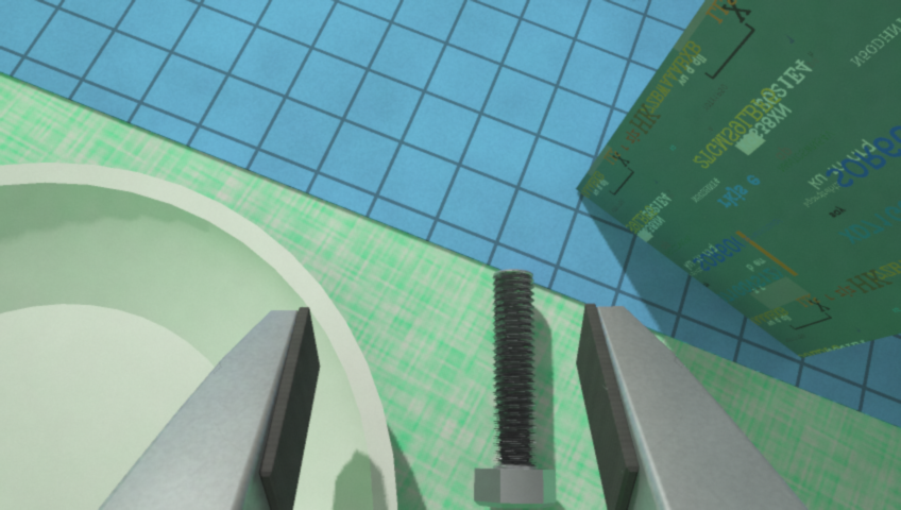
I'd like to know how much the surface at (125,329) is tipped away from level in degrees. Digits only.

0

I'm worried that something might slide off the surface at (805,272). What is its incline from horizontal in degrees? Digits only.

90

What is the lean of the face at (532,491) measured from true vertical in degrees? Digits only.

90

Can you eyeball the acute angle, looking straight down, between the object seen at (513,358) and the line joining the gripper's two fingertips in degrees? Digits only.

88

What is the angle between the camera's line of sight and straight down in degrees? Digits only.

18

